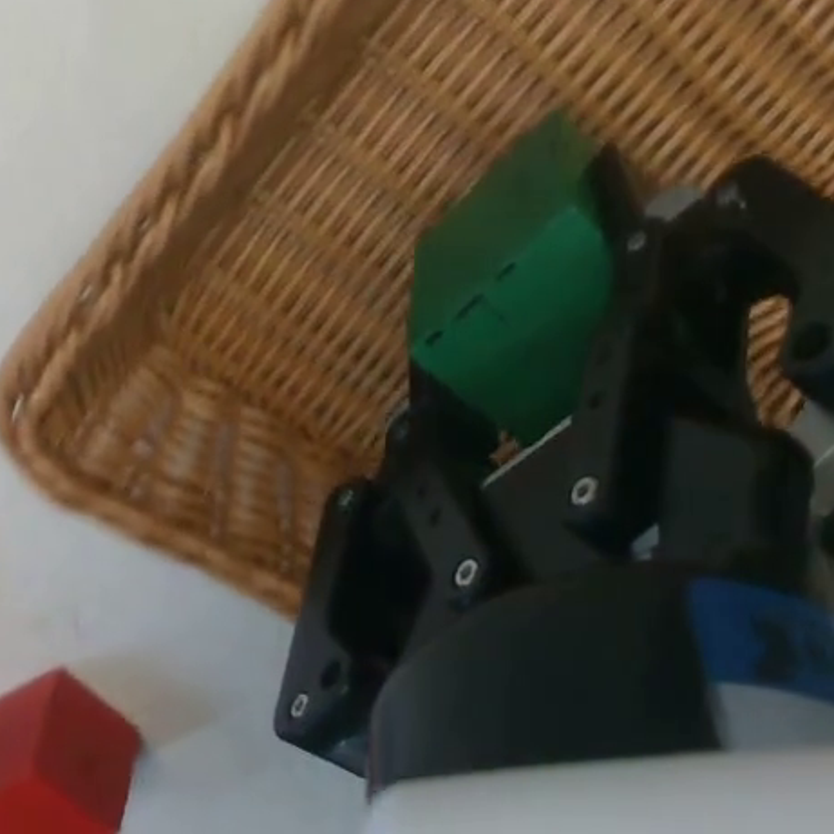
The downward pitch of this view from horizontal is 55 degrees.
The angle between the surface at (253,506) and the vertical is 19 degrees.
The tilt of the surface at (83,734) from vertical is 1 degree.
